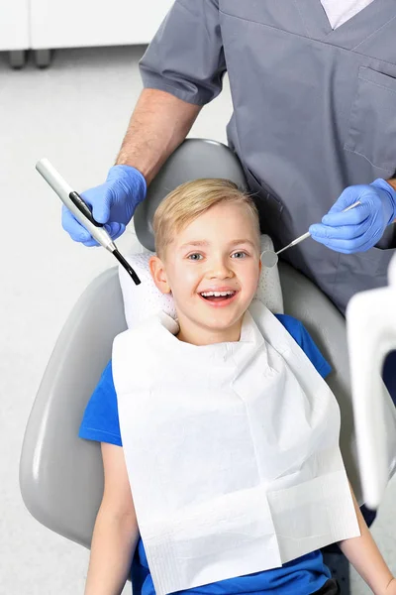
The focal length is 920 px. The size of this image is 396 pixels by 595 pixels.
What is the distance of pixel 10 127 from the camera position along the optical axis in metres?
3.19

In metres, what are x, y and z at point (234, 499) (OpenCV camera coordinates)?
(0.06, 0.31, 1.42)

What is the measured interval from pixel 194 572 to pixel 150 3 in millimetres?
2566

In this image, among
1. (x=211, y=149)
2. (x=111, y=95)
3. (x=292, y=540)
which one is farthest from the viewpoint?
(x=111, y=95)

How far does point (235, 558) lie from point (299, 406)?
26 cm

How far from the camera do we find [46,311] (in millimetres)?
2523

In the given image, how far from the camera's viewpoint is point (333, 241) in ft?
4.82

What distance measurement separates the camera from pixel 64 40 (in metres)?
3.46

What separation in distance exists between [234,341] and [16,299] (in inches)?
45.5

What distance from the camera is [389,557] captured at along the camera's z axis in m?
1.94

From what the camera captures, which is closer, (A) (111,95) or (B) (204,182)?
(B) (204,182)

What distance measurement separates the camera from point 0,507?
203 centimetres

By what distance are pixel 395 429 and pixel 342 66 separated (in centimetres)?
61

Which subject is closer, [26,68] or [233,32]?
[233,32]

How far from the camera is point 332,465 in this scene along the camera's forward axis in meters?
1.49

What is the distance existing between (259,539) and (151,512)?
0.17 meters

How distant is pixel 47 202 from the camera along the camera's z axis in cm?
288

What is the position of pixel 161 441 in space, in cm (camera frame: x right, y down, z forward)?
(-6, 23, 144)

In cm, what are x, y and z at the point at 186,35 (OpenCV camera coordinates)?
(-2, -47, 165)

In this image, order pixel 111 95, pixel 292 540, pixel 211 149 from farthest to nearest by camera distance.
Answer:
pixel 111 95
pixel 211 149
pixel 292 540

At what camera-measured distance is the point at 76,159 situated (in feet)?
10.1

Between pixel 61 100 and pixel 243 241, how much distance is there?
203 centimetres

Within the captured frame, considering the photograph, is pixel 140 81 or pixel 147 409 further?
pixel 140 81
